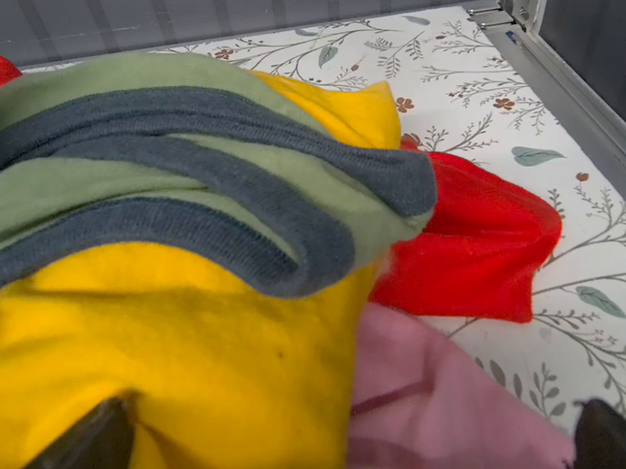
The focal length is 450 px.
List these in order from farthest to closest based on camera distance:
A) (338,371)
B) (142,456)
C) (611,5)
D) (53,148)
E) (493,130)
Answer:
(611,5) > (493,130) > (53,148) > (338,371) > (142,456)

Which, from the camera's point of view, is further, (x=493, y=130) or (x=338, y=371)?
(x=493, y=130)

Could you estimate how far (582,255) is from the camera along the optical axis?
0.226m

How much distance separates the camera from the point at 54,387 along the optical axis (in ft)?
0.309

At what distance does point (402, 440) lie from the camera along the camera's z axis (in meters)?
0.162

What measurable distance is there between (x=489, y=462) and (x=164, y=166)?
0.139 meters

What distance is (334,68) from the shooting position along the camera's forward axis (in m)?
0.361

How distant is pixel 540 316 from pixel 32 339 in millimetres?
198

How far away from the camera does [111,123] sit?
0.156 metres

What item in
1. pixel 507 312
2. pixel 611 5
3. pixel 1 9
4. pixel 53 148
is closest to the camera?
pixel 53 148

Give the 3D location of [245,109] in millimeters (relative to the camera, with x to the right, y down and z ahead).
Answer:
(-23, -41, 153)

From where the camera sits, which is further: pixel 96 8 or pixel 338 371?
pixel 96 8

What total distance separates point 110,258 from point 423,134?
0.761 feet

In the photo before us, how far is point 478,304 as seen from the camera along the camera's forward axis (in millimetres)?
213

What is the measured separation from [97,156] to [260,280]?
6.9 cm

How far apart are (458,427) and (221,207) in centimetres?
11.4

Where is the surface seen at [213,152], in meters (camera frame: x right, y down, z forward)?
(-0.029, -0.024, 0.133)

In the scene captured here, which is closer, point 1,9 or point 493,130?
point 493,130

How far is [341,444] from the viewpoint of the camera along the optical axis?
0.106 m

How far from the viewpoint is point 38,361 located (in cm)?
9.7

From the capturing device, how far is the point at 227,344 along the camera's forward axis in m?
0.100

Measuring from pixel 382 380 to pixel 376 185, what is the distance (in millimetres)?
91

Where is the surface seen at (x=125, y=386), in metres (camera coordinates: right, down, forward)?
(-0.035, 0.026, 0.093)
